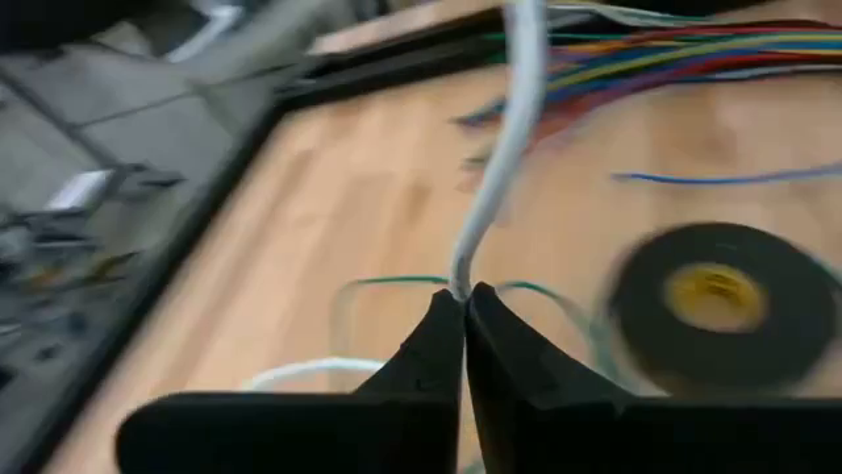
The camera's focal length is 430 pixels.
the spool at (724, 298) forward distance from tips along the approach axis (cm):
5.2
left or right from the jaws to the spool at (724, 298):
right
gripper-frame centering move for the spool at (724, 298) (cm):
10.8 right / 2.2 down
